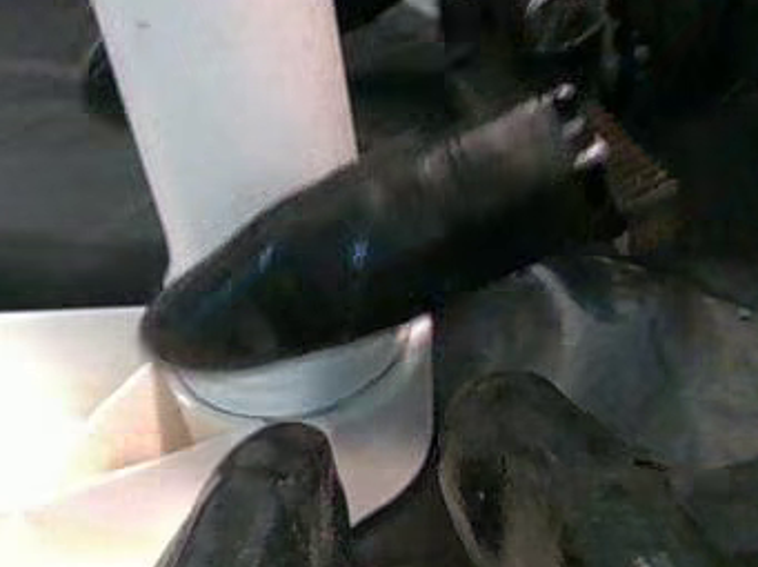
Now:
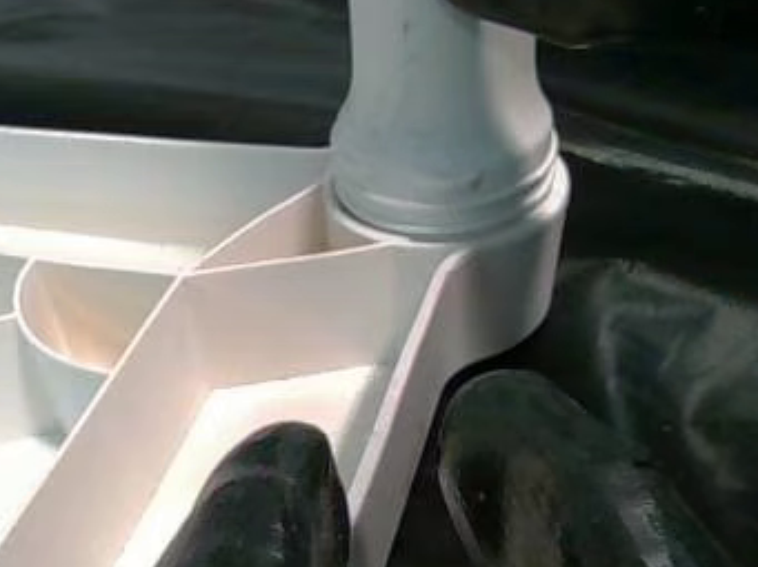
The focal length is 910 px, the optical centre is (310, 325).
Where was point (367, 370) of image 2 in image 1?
hidden
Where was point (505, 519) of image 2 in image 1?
on the gripper
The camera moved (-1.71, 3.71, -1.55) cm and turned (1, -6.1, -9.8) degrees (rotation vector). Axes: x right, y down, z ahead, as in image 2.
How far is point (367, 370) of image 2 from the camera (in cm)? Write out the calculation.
In image 1: hidden, so can't triangulate
Estimated depth: about 19.3 cm
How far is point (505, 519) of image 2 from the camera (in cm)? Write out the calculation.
In image 1: it moves with the camera, so can't triangulate
Estimated depth: about 8.4 cm
